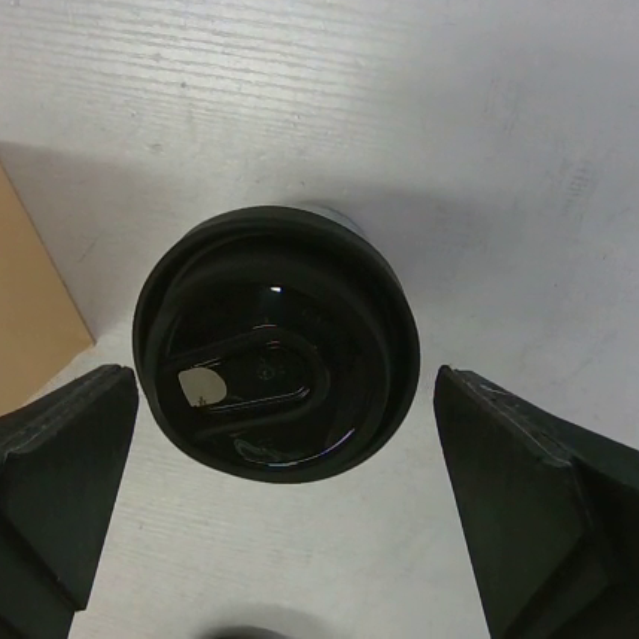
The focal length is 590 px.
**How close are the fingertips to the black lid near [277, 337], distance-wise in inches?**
0.5 inches

